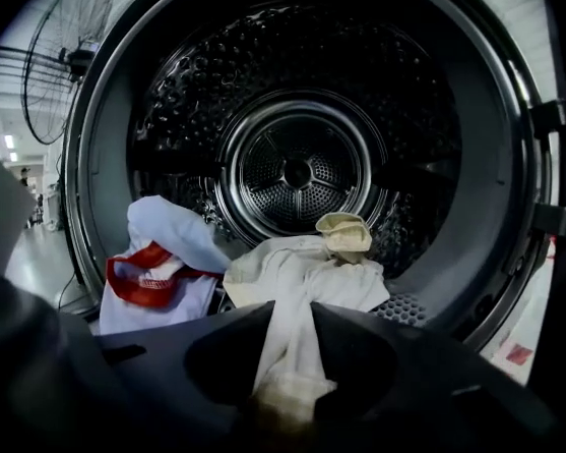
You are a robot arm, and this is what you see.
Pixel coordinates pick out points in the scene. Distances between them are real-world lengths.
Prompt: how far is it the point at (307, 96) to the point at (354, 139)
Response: Around 0.203 m, point to point.

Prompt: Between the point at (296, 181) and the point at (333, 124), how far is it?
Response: Approximately 0.224 m.

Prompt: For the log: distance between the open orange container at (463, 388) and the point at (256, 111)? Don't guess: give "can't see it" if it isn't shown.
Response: can't see it

